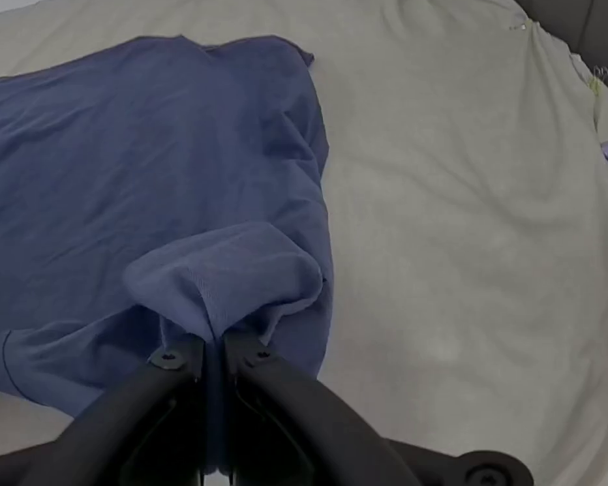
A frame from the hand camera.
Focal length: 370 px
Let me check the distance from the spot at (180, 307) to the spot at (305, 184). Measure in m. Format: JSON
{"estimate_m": 0.178}

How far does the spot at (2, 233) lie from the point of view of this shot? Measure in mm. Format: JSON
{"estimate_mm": 239}

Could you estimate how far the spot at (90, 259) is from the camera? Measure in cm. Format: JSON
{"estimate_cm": 23.9}

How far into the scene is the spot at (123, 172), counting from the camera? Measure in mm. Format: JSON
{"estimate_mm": 286}

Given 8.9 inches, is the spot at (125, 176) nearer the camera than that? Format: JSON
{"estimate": false}

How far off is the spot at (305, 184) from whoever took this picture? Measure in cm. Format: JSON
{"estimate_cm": 27.3}

